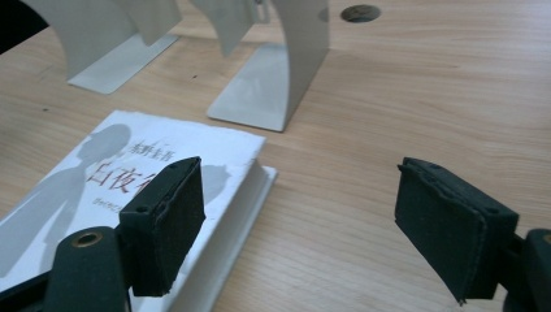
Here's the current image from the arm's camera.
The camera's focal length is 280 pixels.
**Question:** Compare the depth of the surface at [63, 228] and the surface at [195, 78]. Which is farther?
**Answer:** surface at [195, 78]

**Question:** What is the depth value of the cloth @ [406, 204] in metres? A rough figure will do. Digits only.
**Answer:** Not in view

